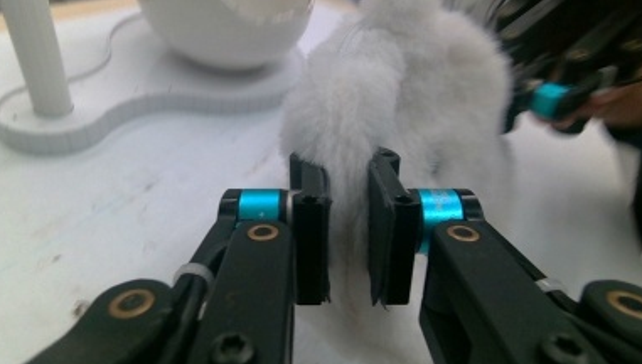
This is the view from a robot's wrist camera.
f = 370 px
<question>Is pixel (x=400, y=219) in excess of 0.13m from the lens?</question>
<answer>No</answer>
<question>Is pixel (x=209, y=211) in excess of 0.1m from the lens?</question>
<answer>Yes</answer>
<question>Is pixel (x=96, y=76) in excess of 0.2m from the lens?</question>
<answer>Yes</answer>
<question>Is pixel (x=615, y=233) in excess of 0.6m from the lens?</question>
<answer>No</answer>
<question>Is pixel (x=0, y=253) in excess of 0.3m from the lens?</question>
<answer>No</answer>
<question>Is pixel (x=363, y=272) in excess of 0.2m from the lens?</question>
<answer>No</answer>
